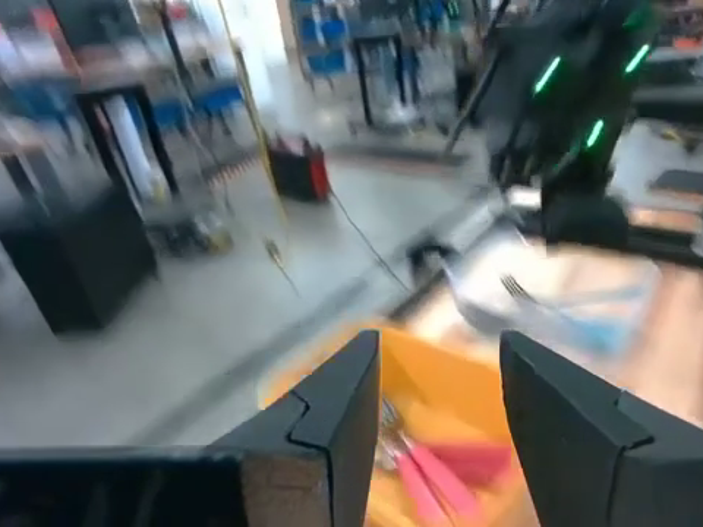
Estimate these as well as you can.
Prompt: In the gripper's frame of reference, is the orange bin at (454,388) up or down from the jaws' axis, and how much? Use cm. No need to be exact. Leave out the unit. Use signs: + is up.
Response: -19

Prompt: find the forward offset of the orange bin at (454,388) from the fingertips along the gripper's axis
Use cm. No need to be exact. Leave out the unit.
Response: 26

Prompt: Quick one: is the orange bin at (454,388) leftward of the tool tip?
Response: no

